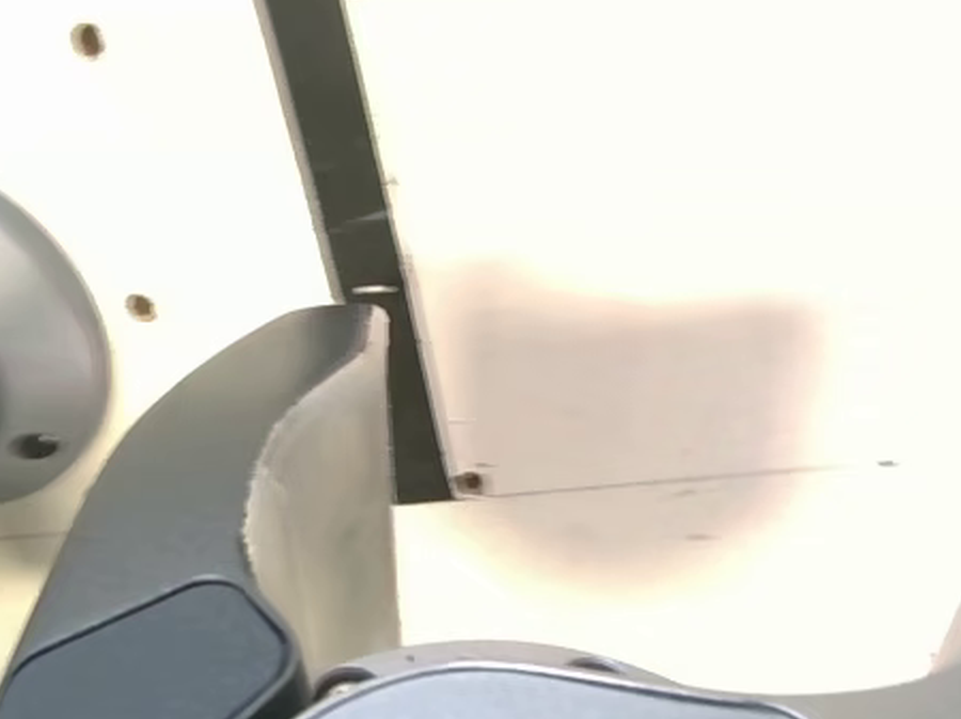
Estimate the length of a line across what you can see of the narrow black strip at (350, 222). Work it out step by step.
Physical span ≈ 1.9 cm
Edge pixels: (317, 230), (390, 213)
Span in the image = √((390 - 317)² + (230 - 213)²) = 75 px
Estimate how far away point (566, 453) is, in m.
0.23
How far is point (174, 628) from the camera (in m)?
0.07
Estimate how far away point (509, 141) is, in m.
0.19
